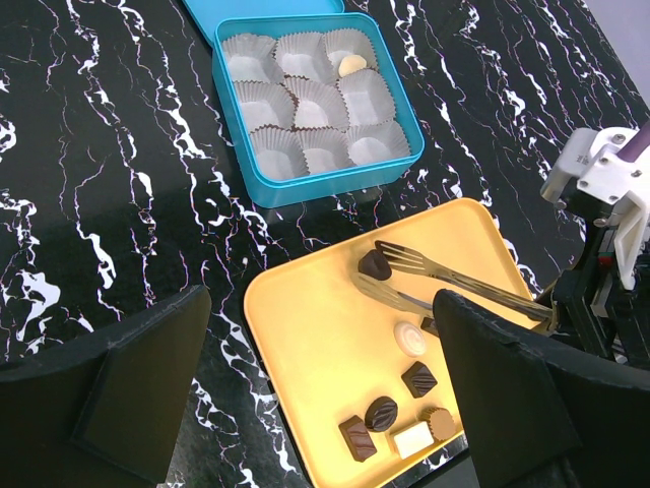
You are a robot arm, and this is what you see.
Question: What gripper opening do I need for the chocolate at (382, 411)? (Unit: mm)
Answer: ~26 mm

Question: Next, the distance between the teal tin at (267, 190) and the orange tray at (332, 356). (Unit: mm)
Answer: ~169 mm

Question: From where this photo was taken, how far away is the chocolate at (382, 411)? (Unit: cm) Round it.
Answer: ~37 cm

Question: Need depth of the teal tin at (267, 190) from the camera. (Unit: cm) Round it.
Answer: ~37 cm

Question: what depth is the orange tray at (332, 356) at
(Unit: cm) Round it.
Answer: ~38 cm

